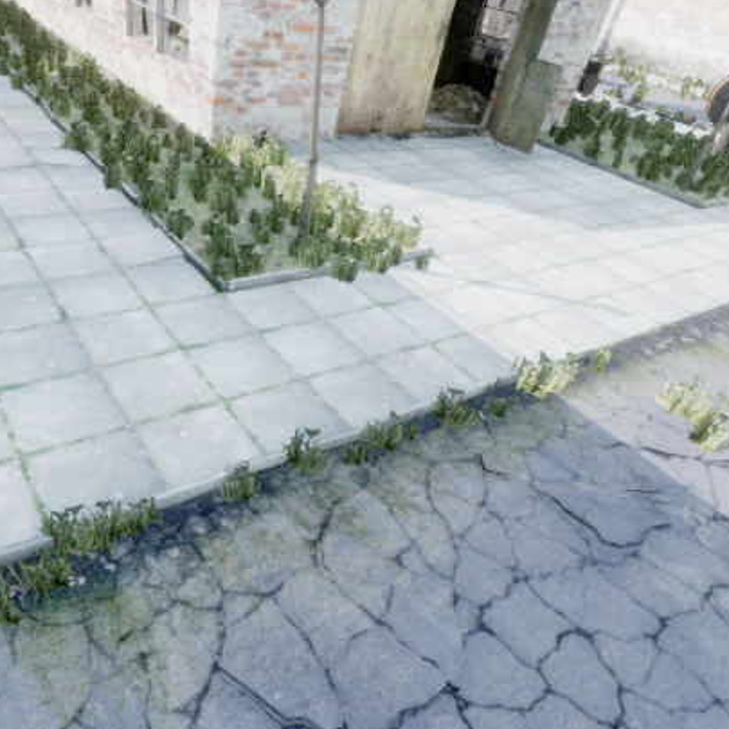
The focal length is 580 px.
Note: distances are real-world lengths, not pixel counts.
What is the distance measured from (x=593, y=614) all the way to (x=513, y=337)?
167 inches

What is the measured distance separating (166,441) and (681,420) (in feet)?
19.6

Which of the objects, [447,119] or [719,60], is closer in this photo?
[447,119]

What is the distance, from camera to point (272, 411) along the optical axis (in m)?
5.88

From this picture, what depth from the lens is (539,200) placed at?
13.8m

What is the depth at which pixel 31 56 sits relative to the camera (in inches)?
593

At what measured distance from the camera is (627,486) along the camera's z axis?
6.18m

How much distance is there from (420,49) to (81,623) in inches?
599

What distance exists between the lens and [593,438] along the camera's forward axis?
22.2 ft

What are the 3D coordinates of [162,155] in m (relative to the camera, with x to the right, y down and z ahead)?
(-4.13, -4.18, 11.52)

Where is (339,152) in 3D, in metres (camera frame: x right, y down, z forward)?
(-0.71, -4.92, 14.00)

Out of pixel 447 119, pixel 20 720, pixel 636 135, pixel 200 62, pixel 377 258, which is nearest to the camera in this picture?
pixel 20 720

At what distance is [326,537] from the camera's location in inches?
182

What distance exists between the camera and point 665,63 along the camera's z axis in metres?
38.2

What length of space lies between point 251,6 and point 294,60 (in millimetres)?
1496

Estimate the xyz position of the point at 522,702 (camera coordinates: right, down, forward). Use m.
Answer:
(1.07, 2.34, 4.00)

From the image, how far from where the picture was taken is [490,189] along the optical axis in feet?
45.1

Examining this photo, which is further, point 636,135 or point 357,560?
point 636,135

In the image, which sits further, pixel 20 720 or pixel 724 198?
pixel 724 198

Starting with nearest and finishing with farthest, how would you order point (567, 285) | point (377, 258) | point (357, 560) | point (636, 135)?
point (357, 560), point (377, 258), point (567, 285), point (636, 135)

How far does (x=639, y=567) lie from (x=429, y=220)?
7656 mm

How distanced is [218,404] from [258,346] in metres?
1.20

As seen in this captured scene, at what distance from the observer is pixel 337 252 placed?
30.7 feet
